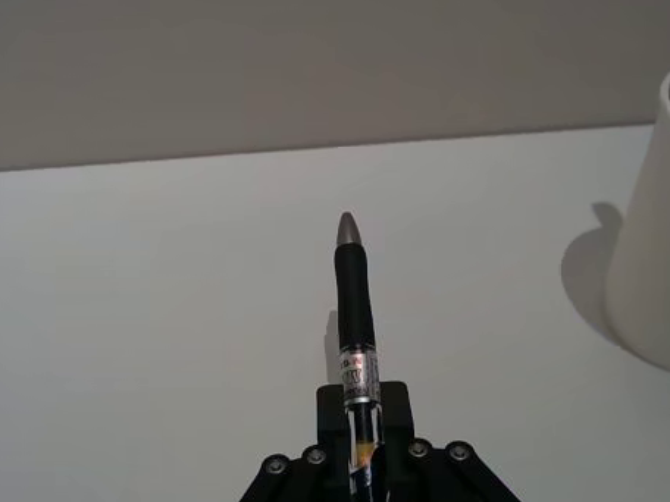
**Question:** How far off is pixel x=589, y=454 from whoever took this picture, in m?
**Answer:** 0.227 meters

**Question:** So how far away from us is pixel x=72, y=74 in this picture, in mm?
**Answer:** 304 millimeters

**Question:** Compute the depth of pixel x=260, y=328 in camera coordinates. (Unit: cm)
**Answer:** 26.5 centimeters

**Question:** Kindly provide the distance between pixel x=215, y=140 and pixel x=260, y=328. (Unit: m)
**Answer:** 0.137 meters

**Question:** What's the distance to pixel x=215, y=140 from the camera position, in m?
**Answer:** 0.348 meters

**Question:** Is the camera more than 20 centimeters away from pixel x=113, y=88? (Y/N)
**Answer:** Y

